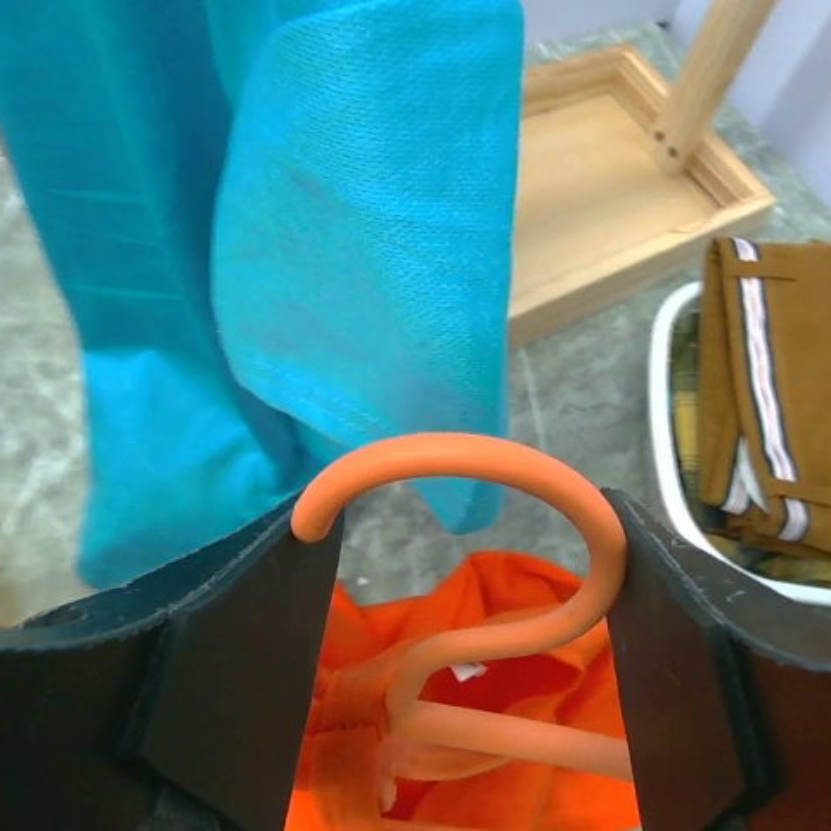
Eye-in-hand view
Locate any t-shirt with one point.
466,693
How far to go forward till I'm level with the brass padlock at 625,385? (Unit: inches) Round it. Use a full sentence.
I can't tell, because I don't see any brass padlock.
